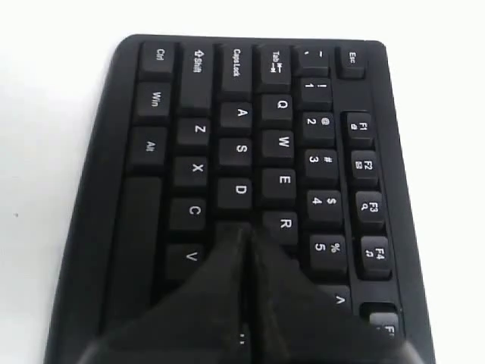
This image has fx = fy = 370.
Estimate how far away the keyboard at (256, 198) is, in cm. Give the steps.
Actual size ≈ 14.3 cm
Edges: (76, 199), (407, 198)
Size in pixels = √((407 − 76)² + (199 − 198)²) = 331 px
Depth = focal length × actual size ÷ size in pixels = 370 × 14.3 ÷ 331 = 16.0 cm
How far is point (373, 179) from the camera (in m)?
0.162
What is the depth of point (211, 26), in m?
0.212
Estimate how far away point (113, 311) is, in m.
0.142
